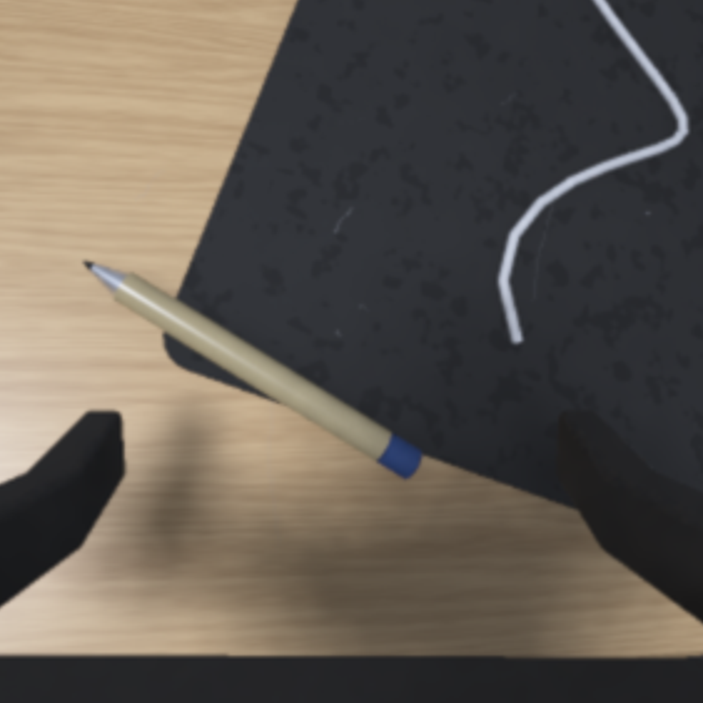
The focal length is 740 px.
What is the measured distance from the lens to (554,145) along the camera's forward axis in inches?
11.28

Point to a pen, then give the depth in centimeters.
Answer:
(258, 370), 23.4 centimeters

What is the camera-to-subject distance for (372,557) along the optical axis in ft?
0.812

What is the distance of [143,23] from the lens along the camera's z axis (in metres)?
0.253

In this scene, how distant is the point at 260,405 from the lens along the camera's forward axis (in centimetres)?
24.5

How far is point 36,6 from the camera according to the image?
24.4 centimetres

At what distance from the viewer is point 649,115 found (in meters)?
0.300
